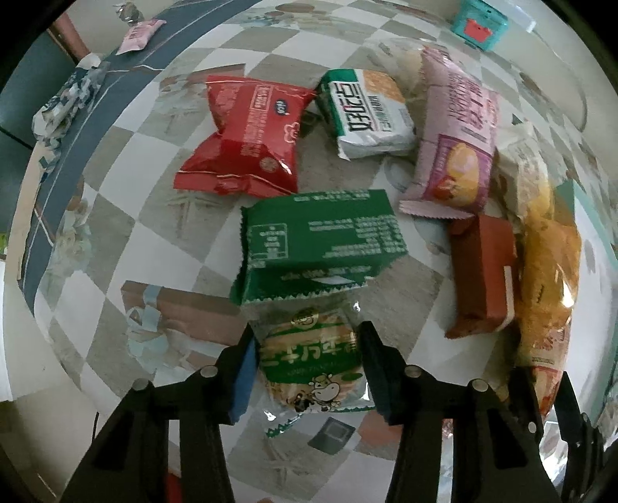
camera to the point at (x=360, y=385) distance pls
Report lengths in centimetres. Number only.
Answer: 9.9
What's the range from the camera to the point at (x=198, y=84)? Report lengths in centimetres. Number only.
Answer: 14.6
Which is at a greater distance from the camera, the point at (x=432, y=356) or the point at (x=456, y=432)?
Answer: point at (x=432, y=356)
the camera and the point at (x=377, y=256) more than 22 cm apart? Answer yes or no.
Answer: No.
